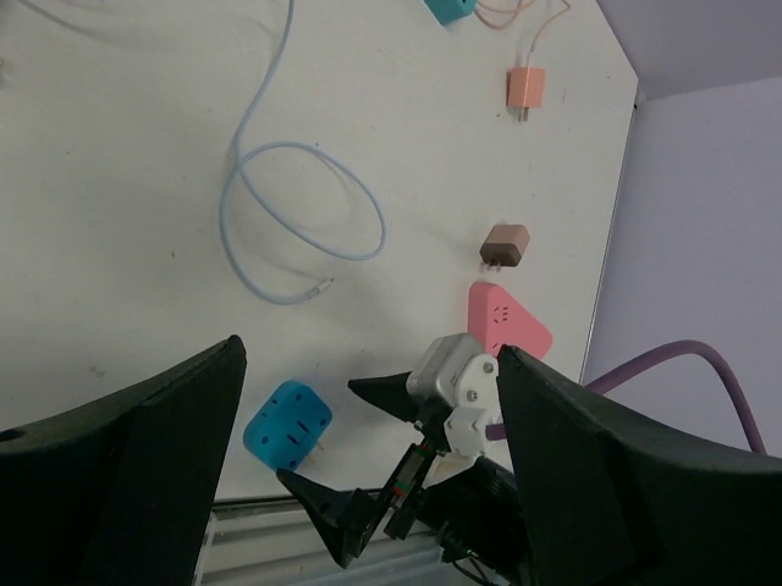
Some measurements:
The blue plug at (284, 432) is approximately 0.063 m in width.
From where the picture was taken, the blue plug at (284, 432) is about 0.368 m away.
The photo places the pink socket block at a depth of 0.535 m.
